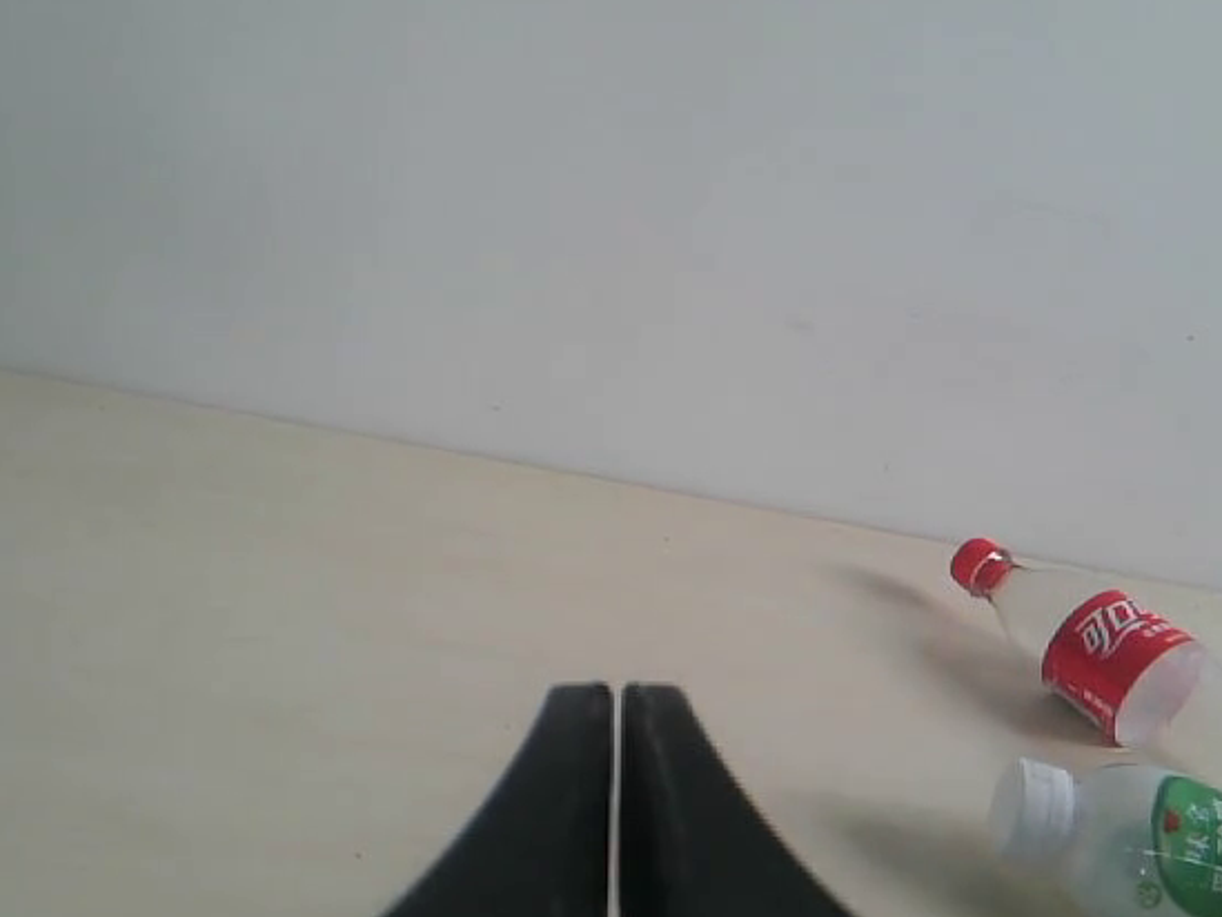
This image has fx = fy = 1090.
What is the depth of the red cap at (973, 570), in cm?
61.4
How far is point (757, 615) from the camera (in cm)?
59.1
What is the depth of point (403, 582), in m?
0.549
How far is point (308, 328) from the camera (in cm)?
65.5
